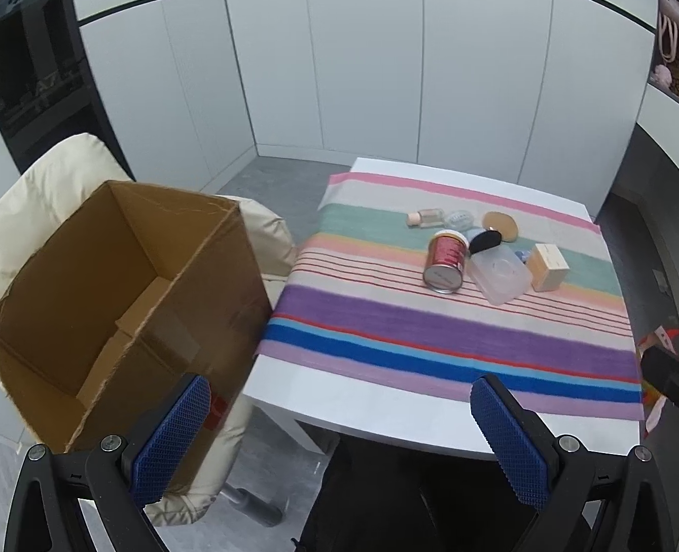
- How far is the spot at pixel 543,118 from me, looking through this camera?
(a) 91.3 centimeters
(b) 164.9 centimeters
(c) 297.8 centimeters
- (a)
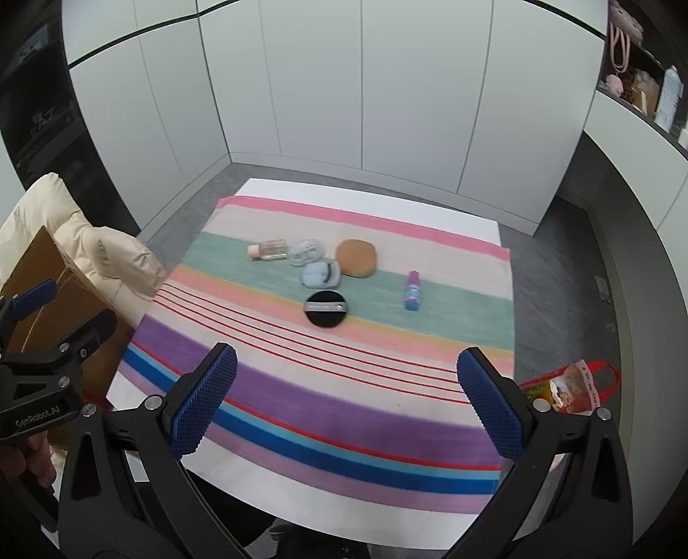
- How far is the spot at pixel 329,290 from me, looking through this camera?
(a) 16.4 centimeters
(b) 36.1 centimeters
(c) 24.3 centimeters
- (b)
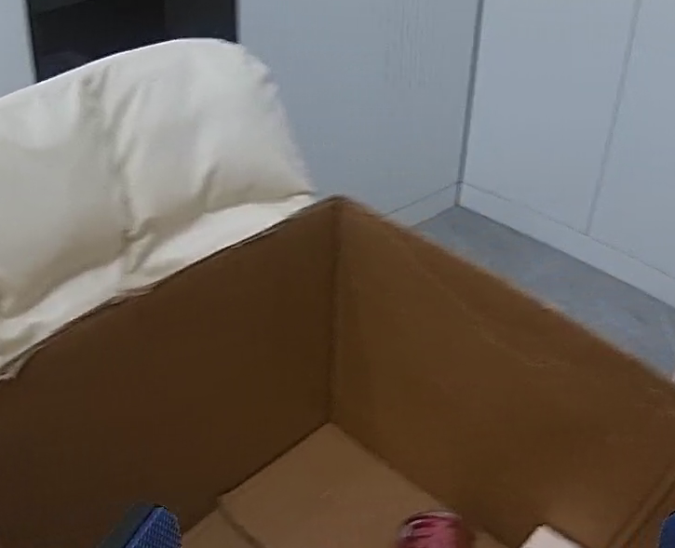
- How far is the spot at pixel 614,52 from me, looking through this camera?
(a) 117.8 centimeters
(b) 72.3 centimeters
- (a)
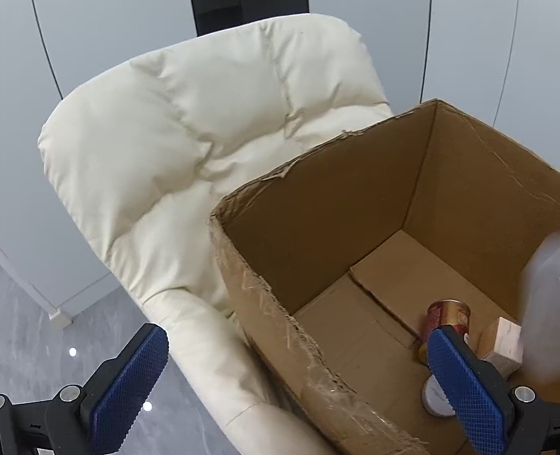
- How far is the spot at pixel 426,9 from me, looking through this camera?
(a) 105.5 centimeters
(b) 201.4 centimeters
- (a)
